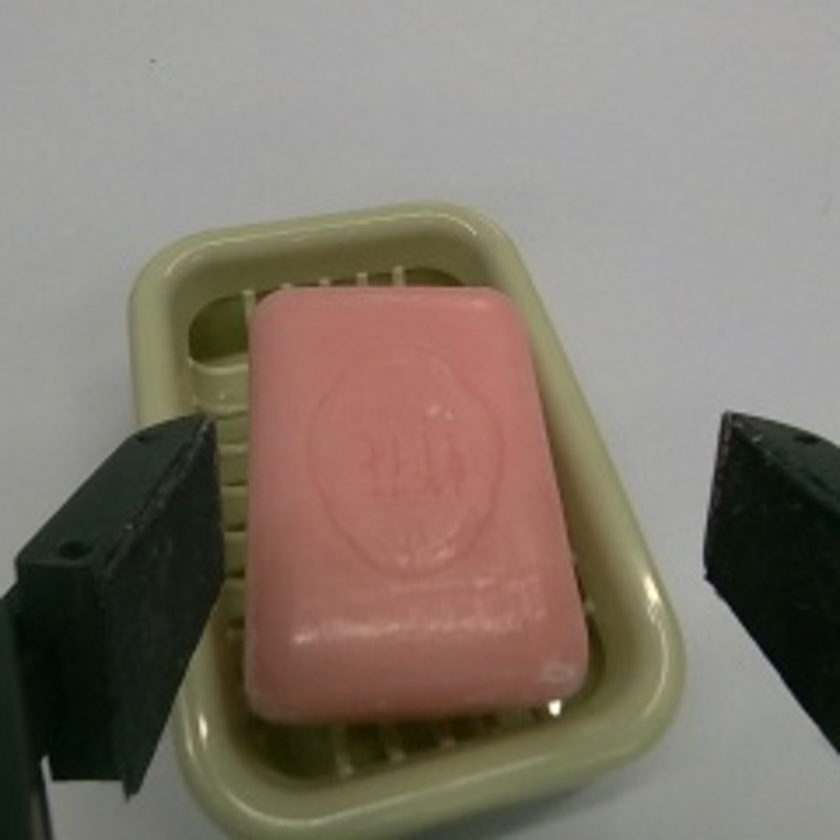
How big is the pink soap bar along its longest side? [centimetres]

approx. 7.4 cm

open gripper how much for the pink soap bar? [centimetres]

approx. 5.0 cm

